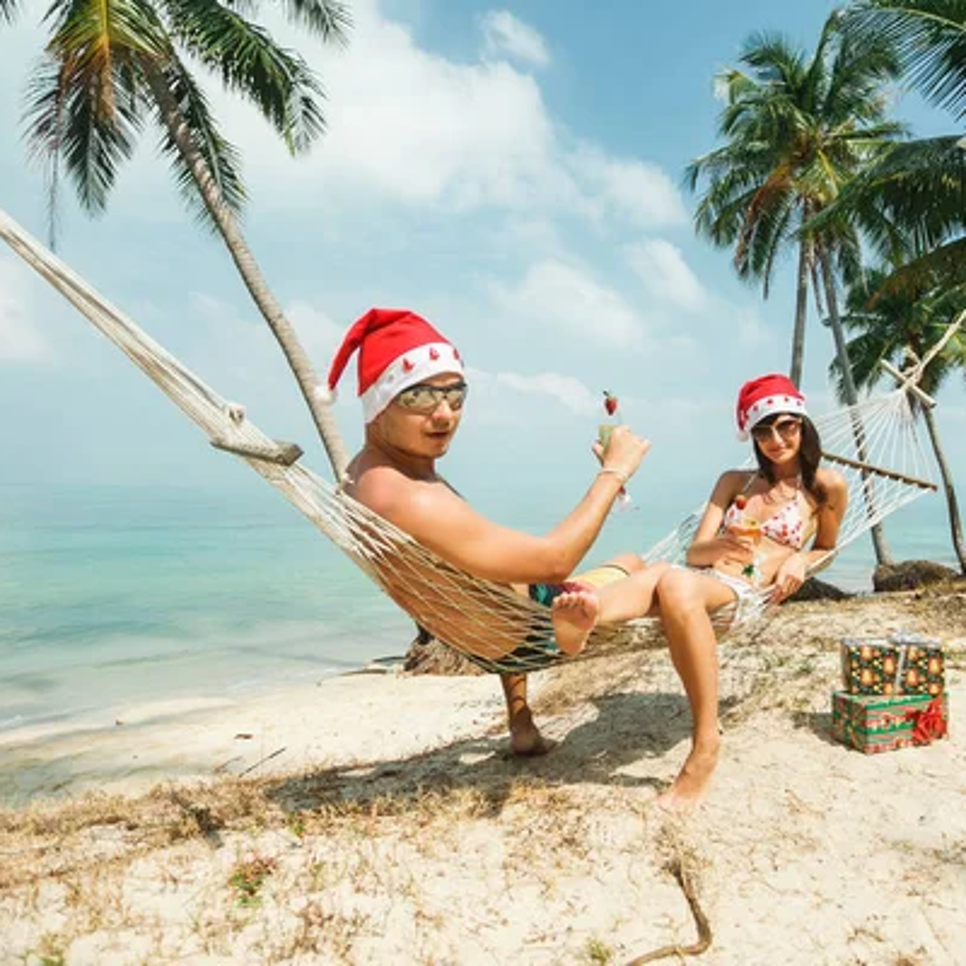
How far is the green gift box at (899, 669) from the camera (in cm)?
242.0
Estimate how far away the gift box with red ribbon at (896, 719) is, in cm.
237.1
